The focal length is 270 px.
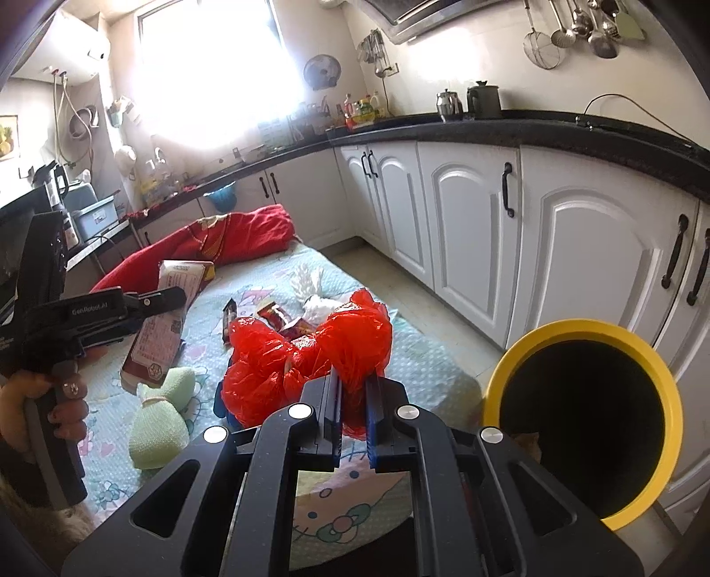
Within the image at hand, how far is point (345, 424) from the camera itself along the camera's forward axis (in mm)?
102

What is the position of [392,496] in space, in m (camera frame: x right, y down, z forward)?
(0.033, 0.168, 0.176)

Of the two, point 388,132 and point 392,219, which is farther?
point 392,219

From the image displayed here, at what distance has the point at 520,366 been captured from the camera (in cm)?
26.4

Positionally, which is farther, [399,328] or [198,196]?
[198,196]

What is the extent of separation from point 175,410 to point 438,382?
0.25m

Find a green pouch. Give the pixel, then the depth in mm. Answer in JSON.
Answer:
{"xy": [160, 422], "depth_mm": 190}

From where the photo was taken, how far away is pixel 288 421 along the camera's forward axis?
73 millimetres

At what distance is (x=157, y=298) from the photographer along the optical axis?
17.0 cm

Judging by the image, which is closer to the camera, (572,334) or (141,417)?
(141,417)

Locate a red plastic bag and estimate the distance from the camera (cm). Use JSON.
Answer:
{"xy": [306, 355], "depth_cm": 11.9}

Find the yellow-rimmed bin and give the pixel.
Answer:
(586, 400)

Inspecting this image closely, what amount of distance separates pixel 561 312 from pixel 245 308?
2.081 feet

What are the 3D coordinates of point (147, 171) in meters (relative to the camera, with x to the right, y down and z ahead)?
(-1.299, -0.764, 1.232)

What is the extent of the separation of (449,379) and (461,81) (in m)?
1.39

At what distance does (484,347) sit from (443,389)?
2.582 ft

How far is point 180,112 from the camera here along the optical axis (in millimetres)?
1365

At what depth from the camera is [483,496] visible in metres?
0.05

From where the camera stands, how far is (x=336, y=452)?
0.219 ft

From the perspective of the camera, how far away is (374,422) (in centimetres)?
7.6
